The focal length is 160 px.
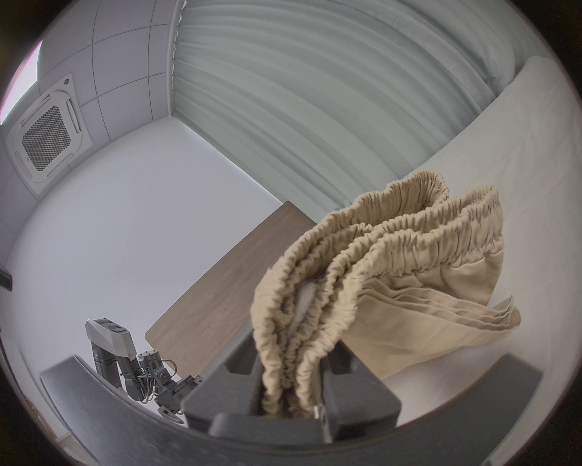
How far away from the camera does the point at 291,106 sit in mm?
844

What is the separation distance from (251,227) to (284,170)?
524 millimetres

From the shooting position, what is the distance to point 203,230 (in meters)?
1.096

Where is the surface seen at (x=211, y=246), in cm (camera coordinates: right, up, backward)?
(-56.9, -9.3, -106.7)

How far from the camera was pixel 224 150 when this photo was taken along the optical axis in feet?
4.572

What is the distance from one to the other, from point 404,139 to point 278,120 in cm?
82.7

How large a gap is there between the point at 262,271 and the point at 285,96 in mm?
1184

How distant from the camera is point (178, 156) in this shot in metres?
1.283

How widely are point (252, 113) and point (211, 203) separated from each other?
793 millimetres

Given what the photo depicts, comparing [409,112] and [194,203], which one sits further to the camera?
[194,203]

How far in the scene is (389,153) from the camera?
2.410 feet

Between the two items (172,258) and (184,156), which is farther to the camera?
(184,156)

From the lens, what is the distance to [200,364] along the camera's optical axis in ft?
2.150

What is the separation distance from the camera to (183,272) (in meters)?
0.915

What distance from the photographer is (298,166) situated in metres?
1.143

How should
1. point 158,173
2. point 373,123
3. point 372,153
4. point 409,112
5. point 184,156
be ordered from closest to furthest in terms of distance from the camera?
point 409,112 → point 373,123 → point 372,153 → point 158,173 → point 184,156

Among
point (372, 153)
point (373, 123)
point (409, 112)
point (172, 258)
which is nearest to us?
point (409, 112)

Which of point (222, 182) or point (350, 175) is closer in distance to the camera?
point (350, 175)

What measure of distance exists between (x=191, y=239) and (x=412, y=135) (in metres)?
1.525

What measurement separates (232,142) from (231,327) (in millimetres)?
1487

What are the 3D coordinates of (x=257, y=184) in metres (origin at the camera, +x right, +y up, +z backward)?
(-0.313, 0.470, -1.466)

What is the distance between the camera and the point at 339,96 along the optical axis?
66.7 cm

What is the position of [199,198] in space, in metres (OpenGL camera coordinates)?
(-0.756, 0.291, -1.190)
